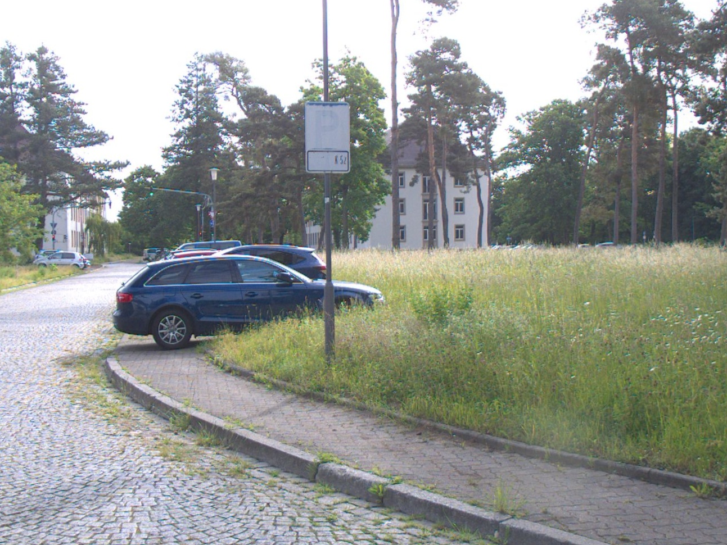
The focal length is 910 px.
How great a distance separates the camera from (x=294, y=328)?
12523 millimetres

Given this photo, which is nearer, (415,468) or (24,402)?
(415,468)

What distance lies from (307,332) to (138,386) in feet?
8.00

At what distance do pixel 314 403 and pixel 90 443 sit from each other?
2.33 metres

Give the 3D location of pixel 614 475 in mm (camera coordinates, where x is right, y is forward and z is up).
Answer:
(1656, 6125, -1276)

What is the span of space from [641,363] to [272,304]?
8253mm

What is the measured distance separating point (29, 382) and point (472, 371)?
5747mm

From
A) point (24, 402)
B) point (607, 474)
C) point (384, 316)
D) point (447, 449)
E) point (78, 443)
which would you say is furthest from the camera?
point (384, 316)

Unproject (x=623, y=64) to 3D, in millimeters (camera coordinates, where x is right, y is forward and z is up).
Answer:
(19058, 67684, 14567)

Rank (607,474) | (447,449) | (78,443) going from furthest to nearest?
1. (78,443)
2. (447,449)
3. (607,474)

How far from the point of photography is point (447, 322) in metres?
10.4

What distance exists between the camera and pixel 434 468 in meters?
6.42

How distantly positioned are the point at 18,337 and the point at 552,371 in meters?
11.9

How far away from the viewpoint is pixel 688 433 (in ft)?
20.7

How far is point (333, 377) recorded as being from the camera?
364 inches

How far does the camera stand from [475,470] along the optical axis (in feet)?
21.1

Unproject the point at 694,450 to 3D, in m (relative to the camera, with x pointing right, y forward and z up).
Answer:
(2.16, 6.09, -1.11)

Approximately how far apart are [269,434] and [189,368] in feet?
14.4

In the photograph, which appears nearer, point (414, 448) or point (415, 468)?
point (415, 468)

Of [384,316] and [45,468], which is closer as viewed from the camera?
[45,468]

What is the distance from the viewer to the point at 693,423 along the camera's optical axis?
21.0 feet

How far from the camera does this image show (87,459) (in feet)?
22.3

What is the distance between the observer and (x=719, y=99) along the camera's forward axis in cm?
3019
